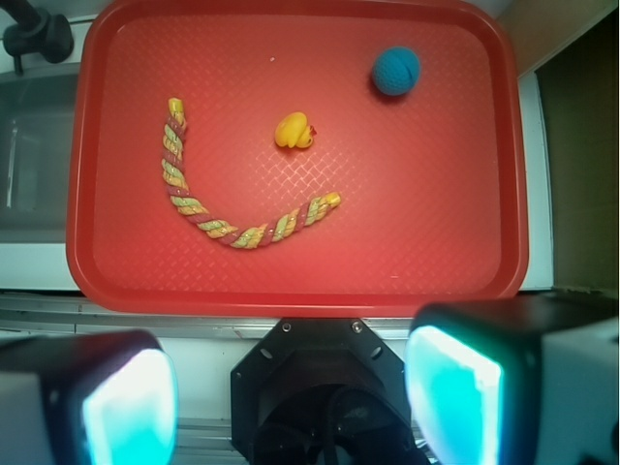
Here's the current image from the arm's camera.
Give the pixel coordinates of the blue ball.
(395, 71)

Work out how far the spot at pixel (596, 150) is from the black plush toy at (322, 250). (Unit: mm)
I don't see any black plush toy in this image.

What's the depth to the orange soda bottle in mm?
I can't see the orange soda bottle here.

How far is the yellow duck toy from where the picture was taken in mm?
From the lens, the yellow duck toy is about 274 millimetres away.

